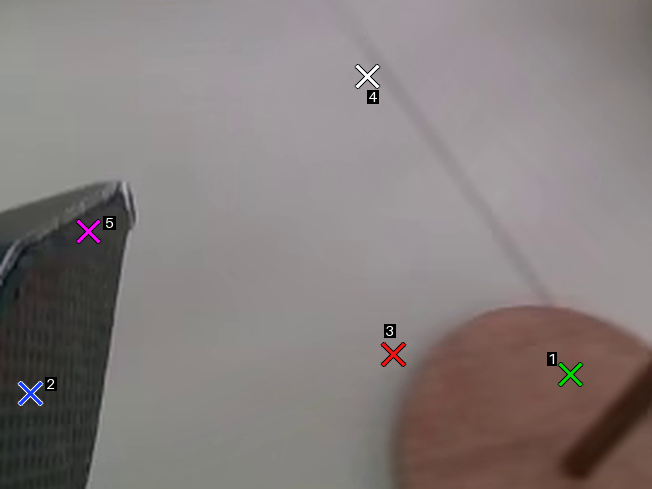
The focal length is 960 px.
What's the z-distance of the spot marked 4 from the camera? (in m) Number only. 0.483
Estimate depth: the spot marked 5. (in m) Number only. 0.092
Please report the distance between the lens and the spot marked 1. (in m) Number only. 0.394
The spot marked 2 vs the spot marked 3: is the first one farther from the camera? No.
